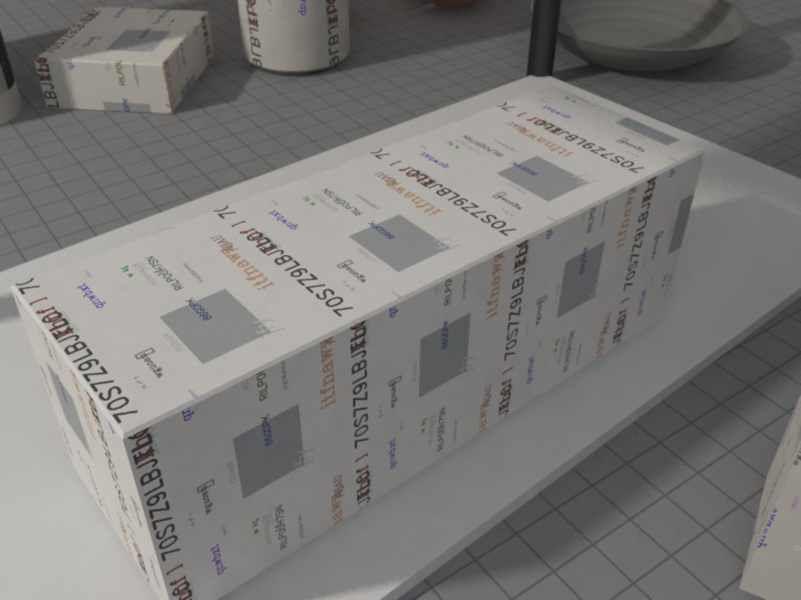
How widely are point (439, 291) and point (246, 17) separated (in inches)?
13.23

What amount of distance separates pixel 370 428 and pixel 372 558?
3.6 cm

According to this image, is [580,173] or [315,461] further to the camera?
[580,173]

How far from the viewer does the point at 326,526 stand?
0.234 meters

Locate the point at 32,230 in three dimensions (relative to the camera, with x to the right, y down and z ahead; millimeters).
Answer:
(-162, -31, 368)

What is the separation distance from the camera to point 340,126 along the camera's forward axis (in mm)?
450

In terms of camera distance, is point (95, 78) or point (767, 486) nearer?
point (767, 486)

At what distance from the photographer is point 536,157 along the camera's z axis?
0.264 m

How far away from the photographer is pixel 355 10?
597 mm

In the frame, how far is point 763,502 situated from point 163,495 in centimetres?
16.8

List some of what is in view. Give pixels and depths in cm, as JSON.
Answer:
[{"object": "box", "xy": [127, 60], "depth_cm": 44.7}]

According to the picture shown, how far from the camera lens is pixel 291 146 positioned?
43.2 centimetres

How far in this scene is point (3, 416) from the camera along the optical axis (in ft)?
0.887

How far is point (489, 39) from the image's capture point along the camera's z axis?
0.553 m

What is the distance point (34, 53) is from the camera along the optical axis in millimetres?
530

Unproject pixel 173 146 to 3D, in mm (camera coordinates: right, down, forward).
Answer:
(-118, -80, 431)

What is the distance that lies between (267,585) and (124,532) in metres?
0.040
